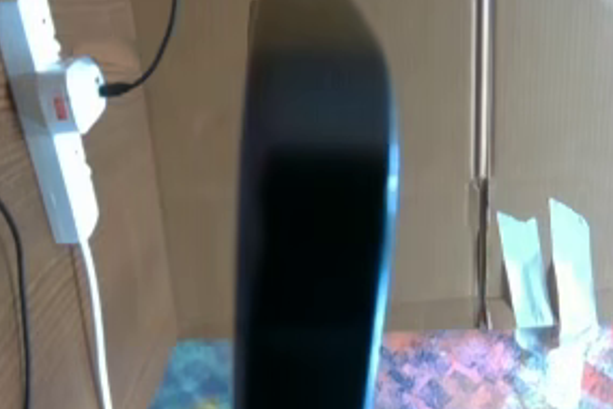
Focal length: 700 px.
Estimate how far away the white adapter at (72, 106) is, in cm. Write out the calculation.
Actual span ~ 6.6 cm
Edges: (22, 121), (105, 97)
Span in pixels = sqrt((105 - 22)**2 + (121 - 97)**2) = 86 px
Distance = focal length * actual span / span in pixels = 700 * 6.6 / 86 = 53.7 cm
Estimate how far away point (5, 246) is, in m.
0.505
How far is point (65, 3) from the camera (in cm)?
65.5
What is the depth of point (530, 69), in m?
0.875
